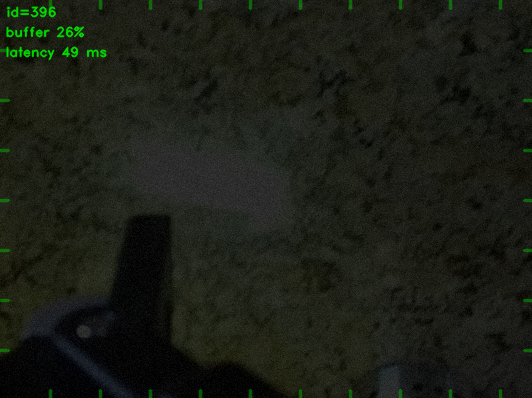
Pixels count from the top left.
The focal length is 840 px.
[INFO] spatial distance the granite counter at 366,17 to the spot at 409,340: 26.1 cm
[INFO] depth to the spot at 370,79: 54.5 cm
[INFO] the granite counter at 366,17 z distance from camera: 52.5 cm
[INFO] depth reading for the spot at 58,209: 62.8 cm
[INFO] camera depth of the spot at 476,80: 53.8 cm
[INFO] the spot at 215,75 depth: 55.7 cm
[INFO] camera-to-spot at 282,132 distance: 57.2 cm
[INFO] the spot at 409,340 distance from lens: 65.3 cm
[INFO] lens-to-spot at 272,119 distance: 56.9 cm
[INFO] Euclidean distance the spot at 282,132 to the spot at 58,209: 18.4 cm
